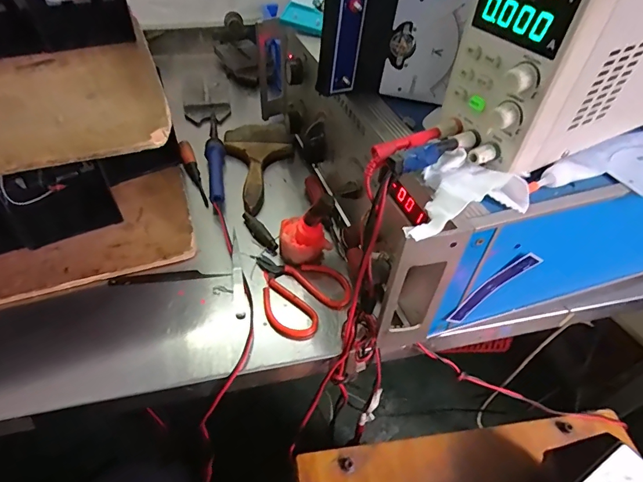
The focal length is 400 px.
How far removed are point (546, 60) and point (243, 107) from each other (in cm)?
58.2

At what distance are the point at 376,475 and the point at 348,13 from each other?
0.435 metres

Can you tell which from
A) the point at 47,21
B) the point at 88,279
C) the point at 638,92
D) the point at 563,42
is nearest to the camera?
the point at 563,42

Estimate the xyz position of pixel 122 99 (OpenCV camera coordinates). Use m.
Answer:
(-0.204, -0.144, 0.398)

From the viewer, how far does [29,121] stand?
1.082 feet

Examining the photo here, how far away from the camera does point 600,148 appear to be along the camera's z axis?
1.146 ft

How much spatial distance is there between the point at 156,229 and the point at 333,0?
30.1 cm

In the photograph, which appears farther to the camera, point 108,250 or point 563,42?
point 108,250

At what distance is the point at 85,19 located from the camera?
0.526 meters

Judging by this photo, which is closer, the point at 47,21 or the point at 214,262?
the point at 214,262

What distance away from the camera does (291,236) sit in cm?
43.6

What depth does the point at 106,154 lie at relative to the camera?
31.8cm

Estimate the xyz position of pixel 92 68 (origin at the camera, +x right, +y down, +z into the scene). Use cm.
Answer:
(-25.6, -19.2, 43.4)

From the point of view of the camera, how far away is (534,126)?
271mm

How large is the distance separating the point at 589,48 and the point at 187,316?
1.252ft

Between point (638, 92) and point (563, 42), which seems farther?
point (638, 92)

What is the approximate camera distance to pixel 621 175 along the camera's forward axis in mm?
319

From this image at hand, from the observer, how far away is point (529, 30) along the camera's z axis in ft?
0.822

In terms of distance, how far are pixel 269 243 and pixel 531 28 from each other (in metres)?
0.307

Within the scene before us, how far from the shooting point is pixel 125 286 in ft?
1.350

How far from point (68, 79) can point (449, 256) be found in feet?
1.355

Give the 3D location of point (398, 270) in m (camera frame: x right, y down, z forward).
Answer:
(0.052, 0.021, 0.285)

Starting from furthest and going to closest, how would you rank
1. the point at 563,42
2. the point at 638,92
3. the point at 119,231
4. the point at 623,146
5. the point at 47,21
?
the point at 47,21 > the point at 119,231 > the point at 623,146 > the point at 638,92 > the point at 563,42
